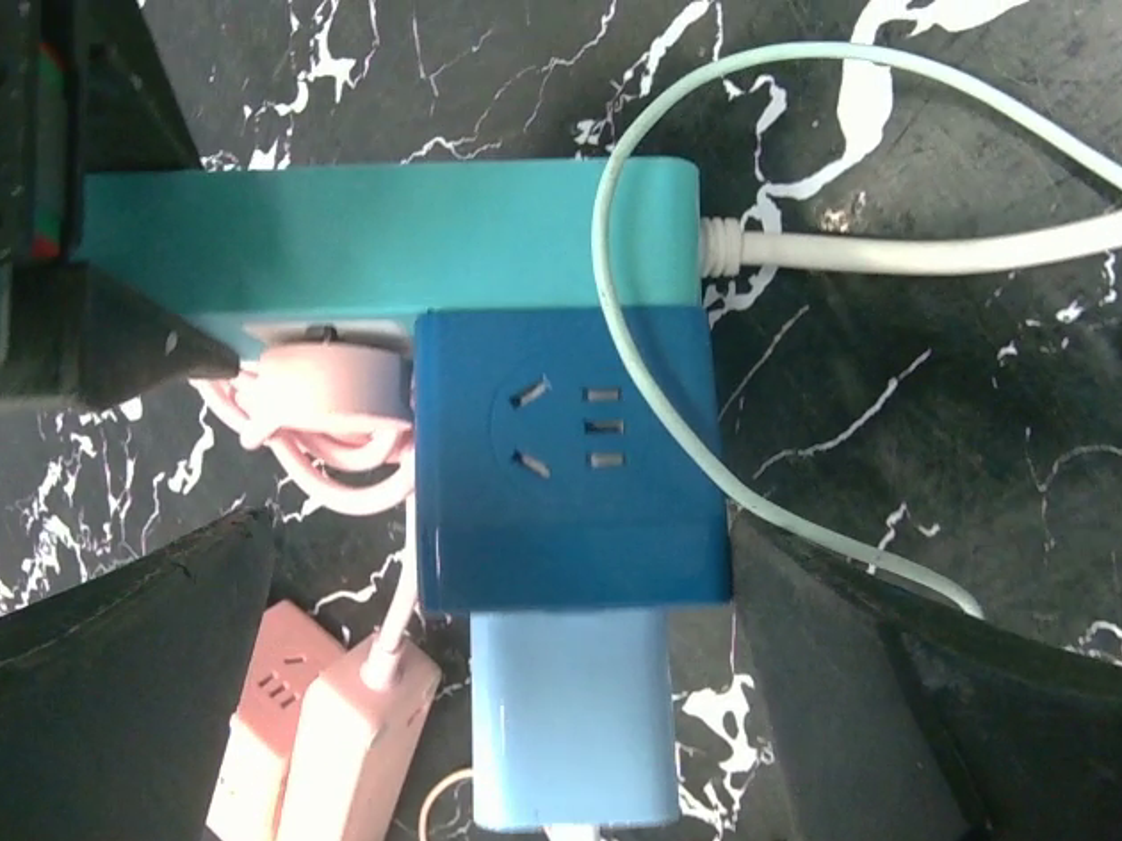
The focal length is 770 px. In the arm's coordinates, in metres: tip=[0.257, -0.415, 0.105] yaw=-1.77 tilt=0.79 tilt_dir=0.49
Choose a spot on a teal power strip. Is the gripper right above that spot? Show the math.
Teal power strip: at (321, 244)
Where the gripper would land: (497, 526)
Error right in the image ≈ -0.040 m
Error up in the image ≈ 0.052 m
Image right, in the arm's axes = (cos(yaw), sin(yaw)) = (cos(-1.77), sin(-1.77)) = (-0.198, -0.980)
Image up, in the arm's axes = (-sin(yaw), cos(yaw)) = (0.980, -0.198)
Move = error right × image right + error up × image up = -0.040 × (-0.198, -0.980) + 0.052 × (0.980, -0.198) = (0.059, 0.029) m
Target = tip + move = (0.257, -0.415) + (0.059, 0.029) = (0.316, -0.386) m
Distance to move = √(0.059² + 0.029²) = 0.066 m
Lined up (within 0.02 m)? 0.066 ≥ 0.02, so no
